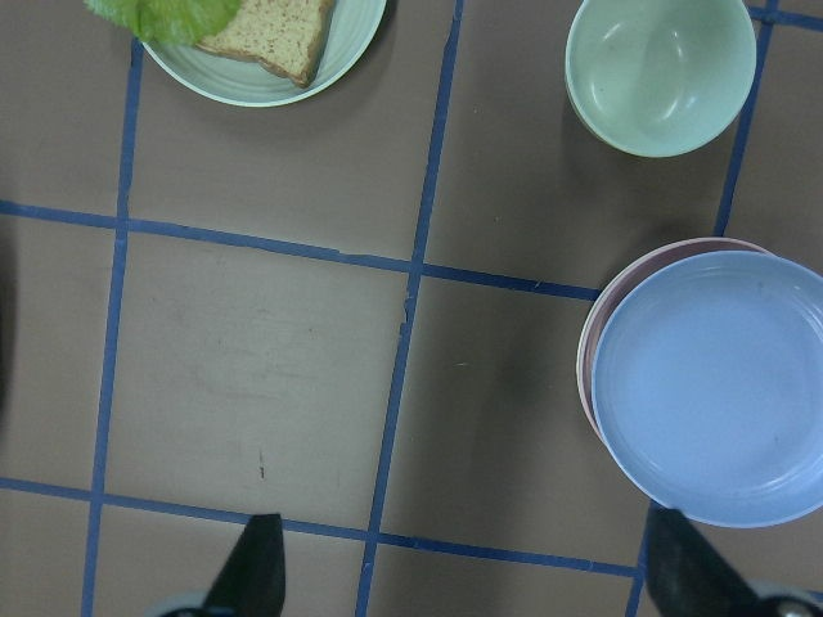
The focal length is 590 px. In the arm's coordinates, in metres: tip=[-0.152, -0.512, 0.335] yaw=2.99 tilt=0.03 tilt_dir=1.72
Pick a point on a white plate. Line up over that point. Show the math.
White plate: pixel (233, 82)
Where the gripper would land: (426, 325)
Error right in the picture ≈ -0.149 m
Error up in the picture ≈ 0.195 m
Picture right, in the arm's axes = (cos(yaw), sin(yaw)) = (cos(2.99), sin(2.99)) = (-0.989, 0.151)
Picture up, in the arm's axes = (-sin(yaw), cos(yaw)) = (-0.151, -0.989)
Move = error right × picture right + error up × picture up = -0.149 × (-0.989, 0.151) + 0.195 × (-0.151, -0.989) = (0.118, -0.215) m
Target = tip + move = (-0.152, -0.512) + (0.118, -0.215) = (-0.034, -0.727) m
Distance to move = √(0.118² + (-0.215)²) = 0.245 m
Lined up before moving (within 0.02 m)? 0.245 ≥ 0.02, so no
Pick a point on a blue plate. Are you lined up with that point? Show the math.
Blue plate: pixel (707, 382)
Where the gripper would land: (426, 325)
Error right in the picture ≈ 0.236 m
Error up in the picture ≈ -0.050 m
Picture right, in the arm's axes = (cos(yaw), sin(yaw)) = (cos(2.99), sin(2.99)) = (-0.989, 0.151)
Picture up, in the arm's axes = (-sin(yaw), cos(yaw)) = (-0.151, -0.989)
Move = error right × picture right + error up × picture up = 0.236 × (-0.989, 0.151) + (-0.050) × (-0.151, -0.989) = (-0.226, 0.085) m
Target = tip + move = (-0.152, -0.512) + (-0.226, 0.085) = (-0.378, -0.427) m
Distance to move = √((-0.226)² + 0.085²) = 0.241 m
Lined up (within 0.02 m)? 0.241 ≥ 0.02, so no
